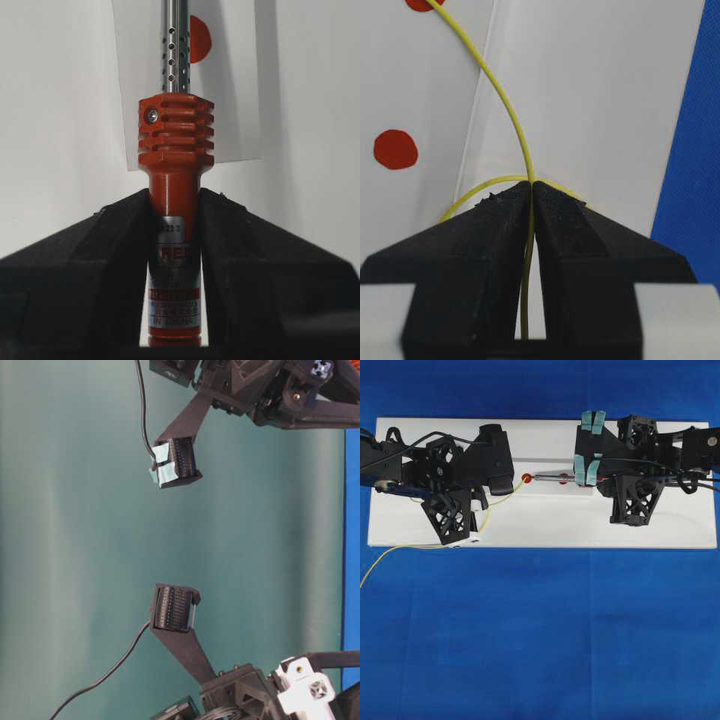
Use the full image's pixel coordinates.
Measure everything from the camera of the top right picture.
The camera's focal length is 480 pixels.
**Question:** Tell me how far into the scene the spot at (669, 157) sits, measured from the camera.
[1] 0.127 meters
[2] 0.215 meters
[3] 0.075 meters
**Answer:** 2

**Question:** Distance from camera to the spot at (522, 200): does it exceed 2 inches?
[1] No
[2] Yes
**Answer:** 2

